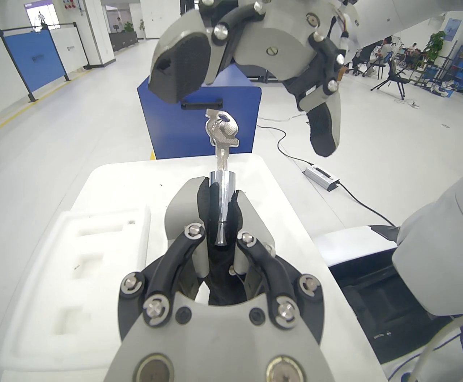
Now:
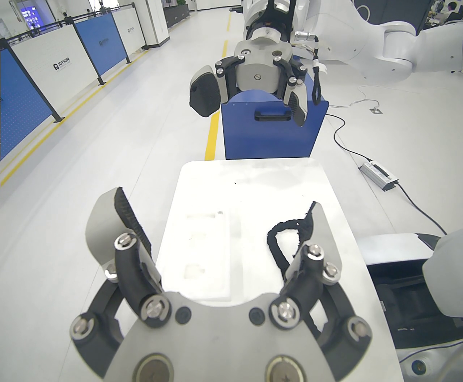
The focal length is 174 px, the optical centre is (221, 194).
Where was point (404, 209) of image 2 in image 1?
[349, 206]
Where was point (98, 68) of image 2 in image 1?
[30, 85]
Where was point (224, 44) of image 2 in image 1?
hidden
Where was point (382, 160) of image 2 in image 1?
[322, 164]
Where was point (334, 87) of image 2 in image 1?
[273, 105]
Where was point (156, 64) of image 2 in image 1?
[98, 82]
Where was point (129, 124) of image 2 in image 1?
[58, 141]
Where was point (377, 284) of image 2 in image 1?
[343, 286]
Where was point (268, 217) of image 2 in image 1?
hidden
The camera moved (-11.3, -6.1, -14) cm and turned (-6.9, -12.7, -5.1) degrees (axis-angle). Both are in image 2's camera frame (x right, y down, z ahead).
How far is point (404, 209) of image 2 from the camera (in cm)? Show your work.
Same point in image 1: (349, 206)
Lens distortion: too large to triangulate
Estimated depth: about 119.8 cm
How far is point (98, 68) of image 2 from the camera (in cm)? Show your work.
Same point in image 1: (30, 85)
Lens distortion: too large to triangulate
Estimated depth: about 331.7 cm
